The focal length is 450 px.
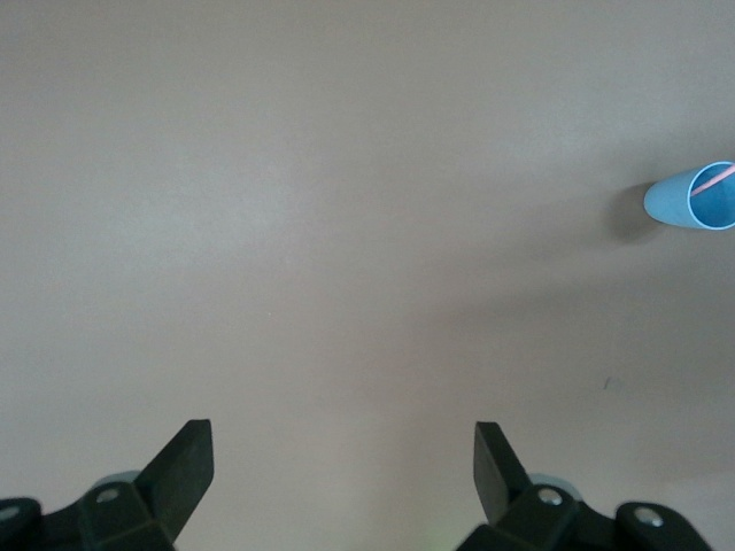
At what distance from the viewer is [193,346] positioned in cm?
63.5

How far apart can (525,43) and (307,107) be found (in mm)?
302

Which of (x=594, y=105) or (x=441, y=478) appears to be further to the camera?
(x=441, y=478)

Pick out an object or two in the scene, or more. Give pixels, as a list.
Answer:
- blue cup [696, 201]

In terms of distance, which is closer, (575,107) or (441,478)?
(575,107)

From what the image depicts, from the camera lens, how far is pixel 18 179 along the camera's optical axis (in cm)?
60.5

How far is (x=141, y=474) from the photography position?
0.386 feet

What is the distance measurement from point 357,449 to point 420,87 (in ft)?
1.699

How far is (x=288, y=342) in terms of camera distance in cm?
63.4

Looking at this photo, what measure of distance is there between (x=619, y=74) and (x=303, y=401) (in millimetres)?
627

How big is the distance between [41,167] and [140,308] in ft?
0.761

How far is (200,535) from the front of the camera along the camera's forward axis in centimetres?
67.1

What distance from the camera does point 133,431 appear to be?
65.0 centimetres

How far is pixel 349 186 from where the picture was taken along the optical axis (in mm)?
608

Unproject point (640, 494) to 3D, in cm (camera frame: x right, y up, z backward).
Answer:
(40.6, -32.3, -66.5)

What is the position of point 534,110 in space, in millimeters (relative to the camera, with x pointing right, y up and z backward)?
(220, 229, -597)

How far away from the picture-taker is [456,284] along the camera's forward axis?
625 millimetres

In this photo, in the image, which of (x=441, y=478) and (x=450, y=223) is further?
(x=441, y=478)
